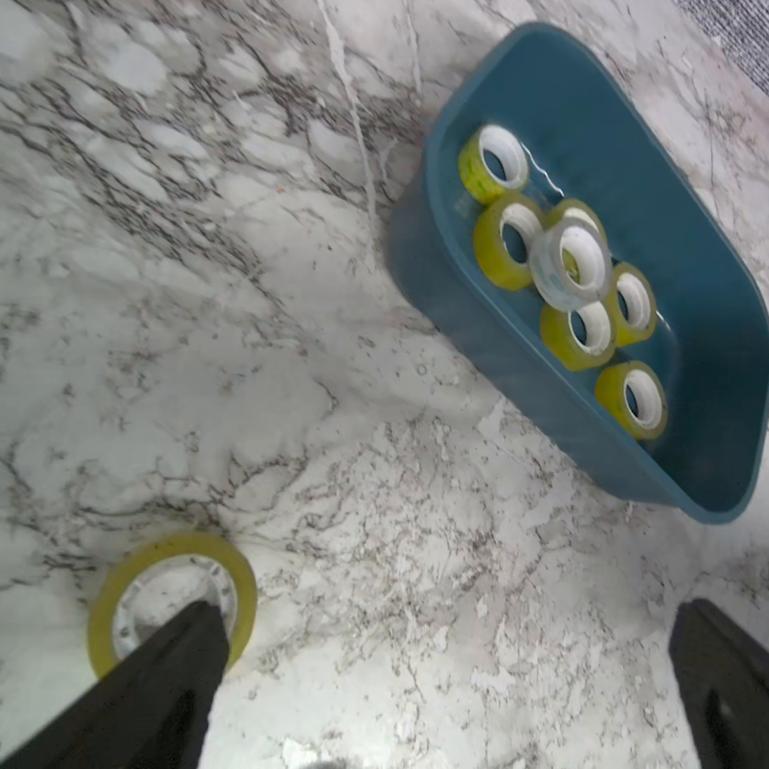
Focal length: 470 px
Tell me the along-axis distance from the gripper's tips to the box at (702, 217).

roughly 224 millimeters

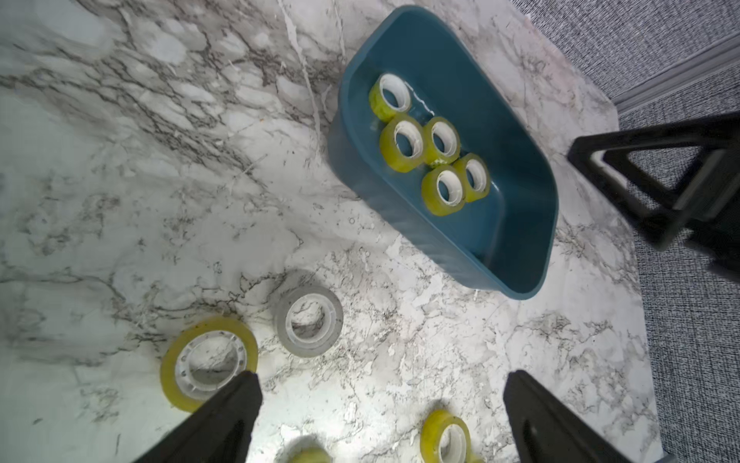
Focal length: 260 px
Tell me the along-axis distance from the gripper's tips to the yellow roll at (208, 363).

roughly 48 millimeters

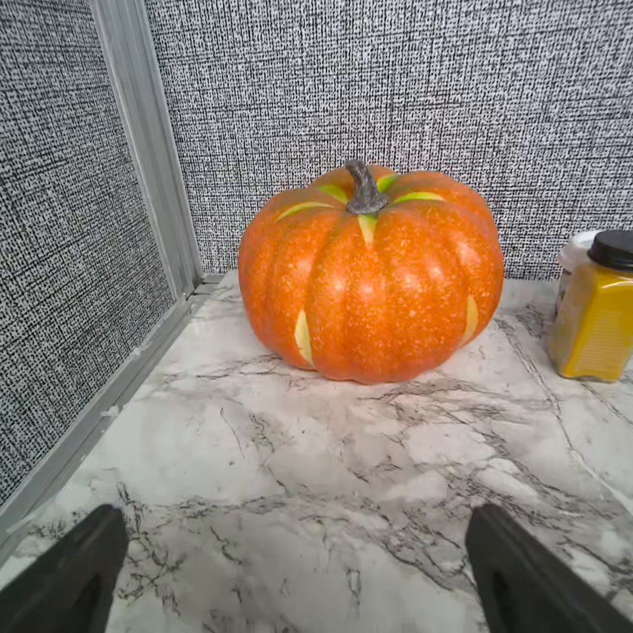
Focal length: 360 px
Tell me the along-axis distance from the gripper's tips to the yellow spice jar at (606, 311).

roughly 168 millimeters

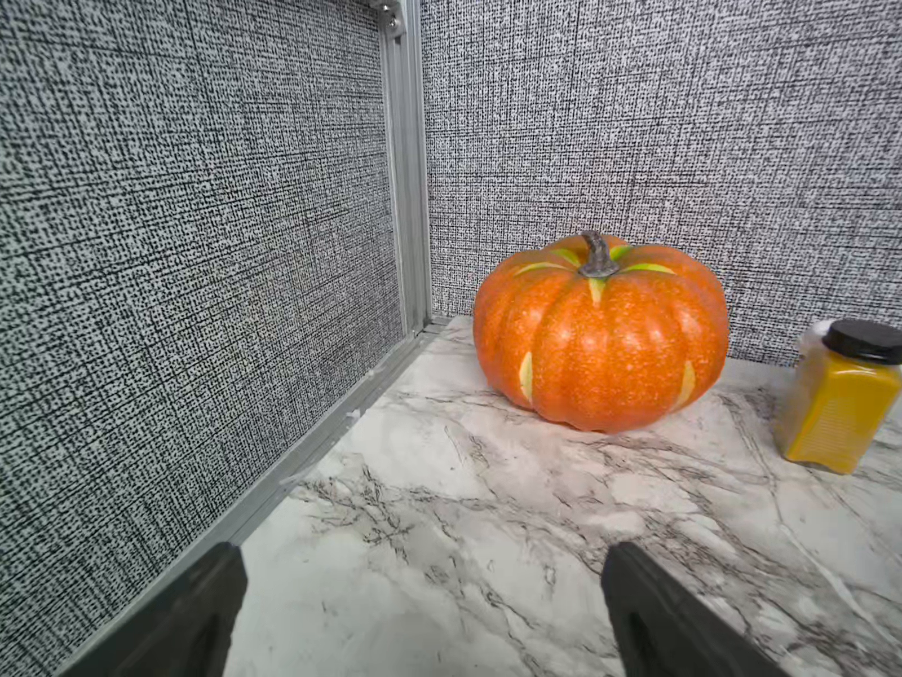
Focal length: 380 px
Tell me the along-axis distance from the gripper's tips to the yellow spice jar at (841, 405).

roughly 162 millimeters

